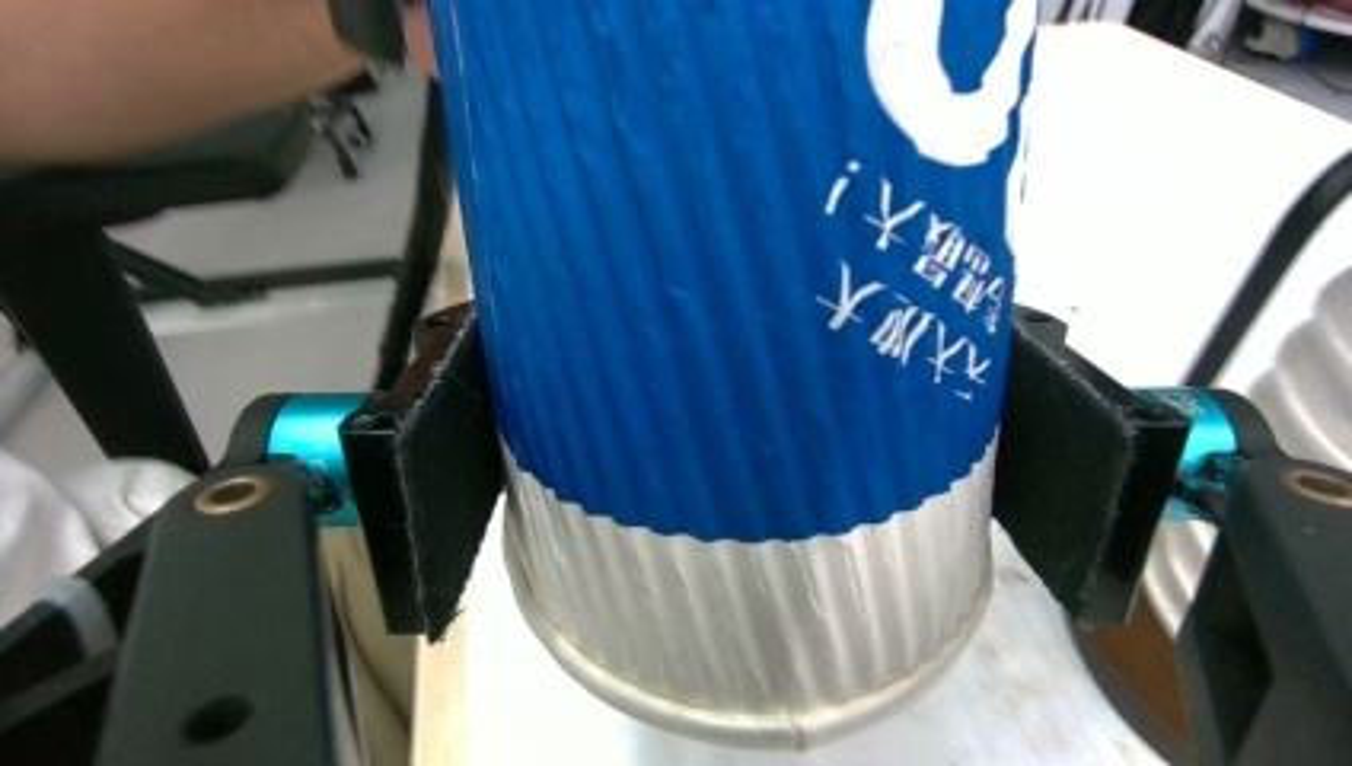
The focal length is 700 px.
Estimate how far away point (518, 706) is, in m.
0.19
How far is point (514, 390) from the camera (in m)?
0.08
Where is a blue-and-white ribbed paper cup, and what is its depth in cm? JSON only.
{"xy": [738, 161], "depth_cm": 6.0}
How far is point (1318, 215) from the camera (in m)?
0.13
